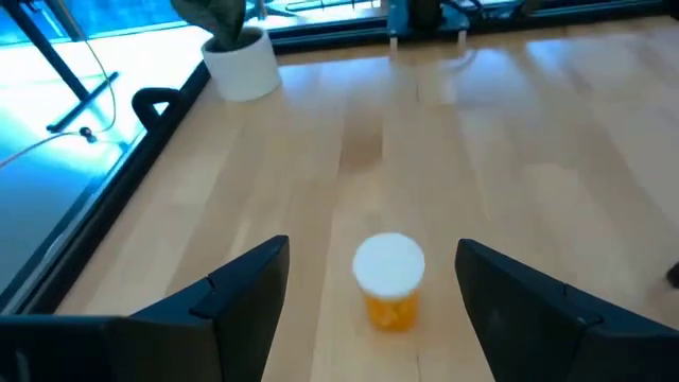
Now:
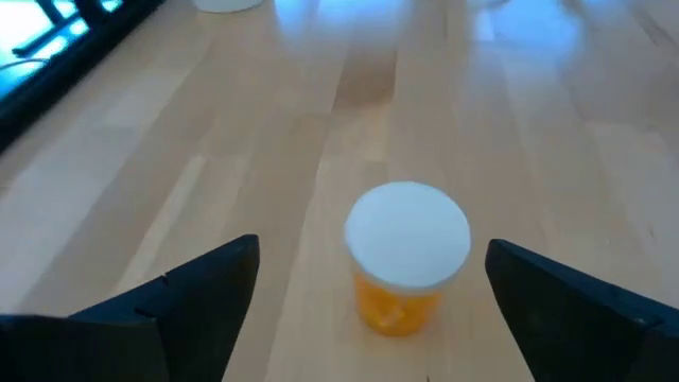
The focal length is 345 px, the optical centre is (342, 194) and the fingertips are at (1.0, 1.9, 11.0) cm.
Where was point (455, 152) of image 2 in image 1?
[431, 198]
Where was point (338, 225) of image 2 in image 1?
[349, 260]
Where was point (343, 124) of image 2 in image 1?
[346, 184]
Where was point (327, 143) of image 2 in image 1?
[336, 201]
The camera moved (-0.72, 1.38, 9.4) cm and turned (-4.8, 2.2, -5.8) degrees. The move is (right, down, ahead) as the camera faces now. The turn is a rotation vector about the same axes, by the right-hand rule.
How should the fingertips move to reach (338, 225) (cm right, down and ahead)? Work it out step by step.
Same point in image 1: (349, 260)
Lens distortion: small
With the camera's turn undone = (349, 260) rotated by (4.8, -2.2, 5.8) degrees = (331, 230)
Disparity in x = 331 - 338 = -7 px, too small to triangulate
Depth by eye ≈ 20.8 cm
Right of the camera = (x - centre x) * depth / focal length = (338 - 342) * 20.8 / 345 = -0.2 cm
Down from the camera = (y - centre y) * depth / focal length = (225 - 194) * 20.8 / 345 = 1.9 cm
From the fingertips = (right, down, depth) - fingertips = (-0.2, 1.9, 20.8) - (1.0, 1.9, 11.0) = (-1.2, 0.0, 9.8) cm
Is that point where the fingertips would close? no
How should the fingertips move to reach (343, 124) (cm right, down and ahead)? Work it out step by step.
Same point in image 1: (346, 184)
Lens distortion: small
With the camera's turn undone = (346, 184) rotated by (4.8, -2.2, 5.8) degrees = (335, 155)
Disparity in y = 155 - 124 = 31 px
Pixels from centre = 155 - 194 = -39 px
Depth = (focal length * move down - pixels from centre * move ahead) / disparity = (345 * 1.38 - (-39) * 9.4) / 31 = (476.1 - (-366.6)) / 31 = 842.7 / 31 = 27.2 cm
Right of the camera = (x - centre x) * depth / focal length = (343 - 342) * 27.2 / 345 = 0.1 cm
Down from the camera = (y - centre y) * depth / focal length = (124 - 194) * 27.2 / 345 = -5.5 cm
From the fingertips = (right, down, depth) - fingertips = (0.1, -5.5, 27.2) - (1.0, 1.9, 11.0) = (-0.9, -7.4, 16.2) cm
Is that point where the fingertips would close? no
